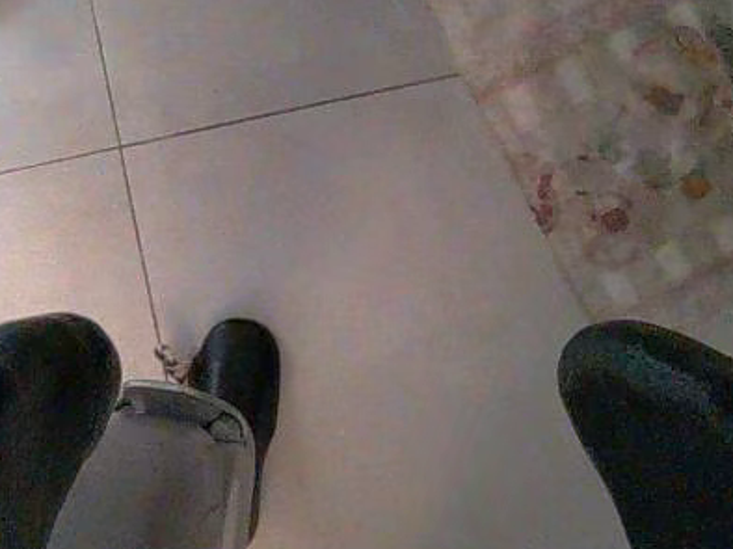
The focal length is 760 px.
Q1. How far does the camera sit from the floor tiles @ (304, 2)?
A. 443.2 cm
B. 61.9 cm
C. 229.9 cm
D. 119.3 cm
A1. B

Q2. Less than 40 cm between the lens and the spot at pixel (527, 21)?
A. Yes
B. No
A2. B

Q3. How far are the spot at pixel (363, 523) and the floor tiles @ (304, 2) from each other?
A. 43.4 cm
B. 23.3 cm
A3. A

Q4. Can you estimate how far the spot at pixel (162, 317) is from the spot at pixel (30, 64)?
A. 87.6 cm
B. 36.5 cm
C. 56.5 cm
D. 23.5 cm
A4. D

